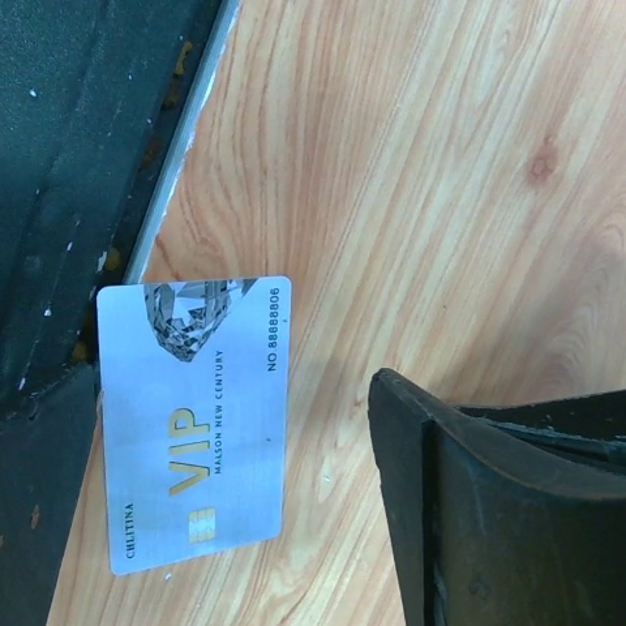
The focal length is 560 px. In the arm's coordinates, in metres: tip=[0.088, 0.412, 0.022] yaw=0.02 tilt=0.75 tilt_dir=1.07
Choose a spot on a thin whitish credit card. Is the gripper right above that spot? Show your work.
Thin whitish credit card: pixel (194, 335)
Spot straight below the gripper: (218, 366)
Offset right in the picture ≈ -0.006 m
Offset up in the picture ≈ 0.010 m
Picture right, in the arm's axes = (cos(yaw), sin(yaw)) = (cos(0.02), sin(0.02)) = (1.000, 0.020)
Picture up, in the arm's axes = (-sin(yaw), cos(yaw)) = (-0.020, 1.000)
Move = offset right × picture right + offset up × picture up = -0.006 × (1.000, 0.020) + 0.010 × (-0.020, 1.000) = (-0.006, 0.010) m
Goal = tip + move = (0.088, 0.412) + (-0.006, 0.010) = (0.082, 0.422) m
Length of the move = √((-0.006)² + 0.010²) = 0.012 m
Lined up (within 0.02 m)? 0.012 < 0.02, so yes
